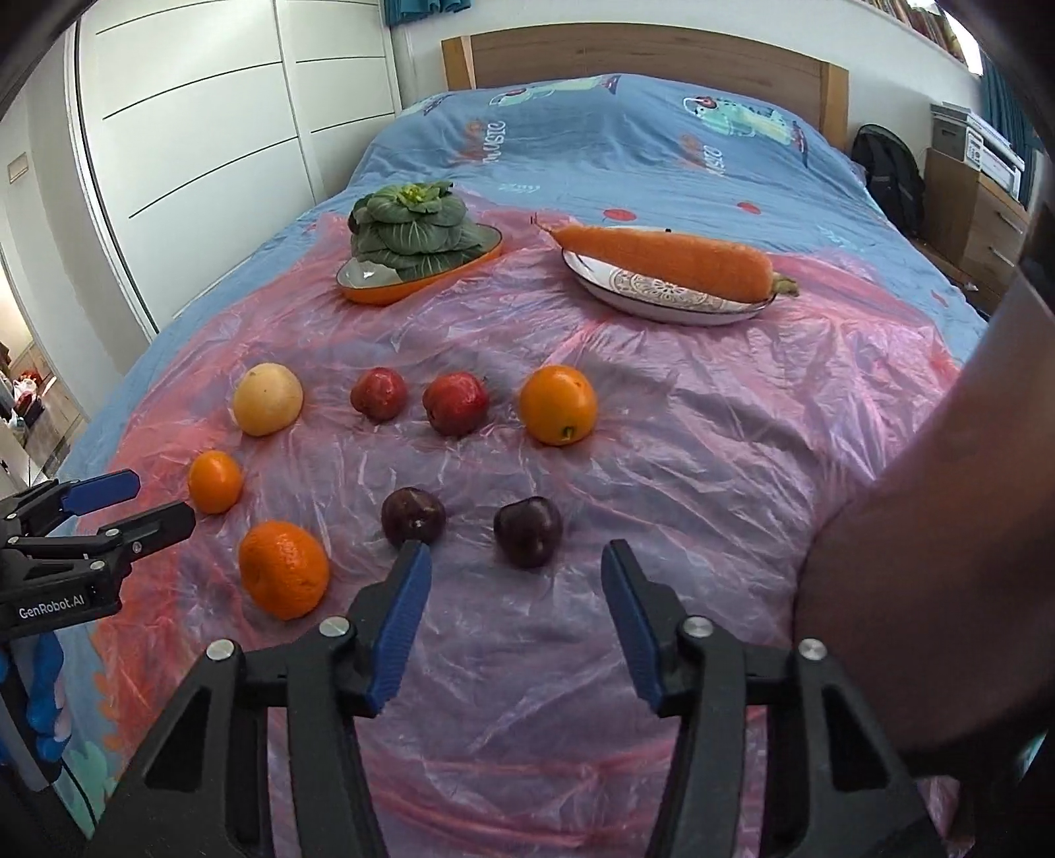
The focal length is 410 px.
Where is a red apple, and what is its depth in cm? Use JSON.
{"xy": [455, 400], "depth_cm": 21.1}
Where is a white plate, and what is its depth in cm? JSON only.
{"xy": [643, 296], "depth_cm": 27.5}
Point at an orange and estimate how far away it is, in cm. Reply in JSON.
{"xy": [283, 564], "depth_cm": 14.7}
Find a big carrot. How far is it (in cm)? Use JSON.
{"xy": [726, 269], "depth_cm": 26.0}
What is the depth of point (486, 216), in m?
0.407
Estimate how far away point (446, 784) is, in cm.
10.6
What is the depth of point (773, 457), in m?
0.174
